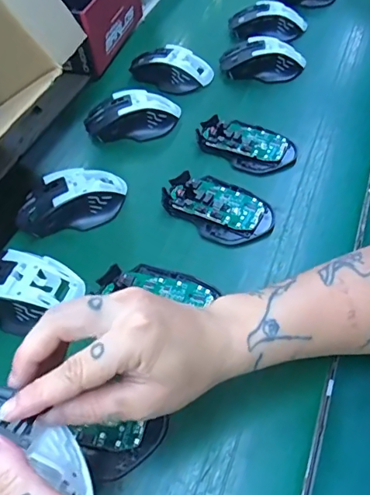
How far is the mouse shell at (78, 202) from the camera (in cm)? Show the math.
Opposite edges: (20, 208), (127, 192)
True size ~ 11.4 cm
Size in the image = sqrt((127 - 20)**2 + (208 - 192)**2) = 108 px
Focal length ~ 460 px
Depth = focal length * true size / size in the image = 460 * 11.4 / 108 = 48.6 cm
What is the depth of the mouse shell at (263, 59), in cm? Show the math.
Opposite edges: (222, 55), (306, 64)
True size ~ 11.5 cm
Size in the image = sqrt((306 - 222)**2 + (64 - 55)**2) = 84 px
Depth = focal length * true size / size in the image = 460 * 11.5 / 84 = 63.0 cm
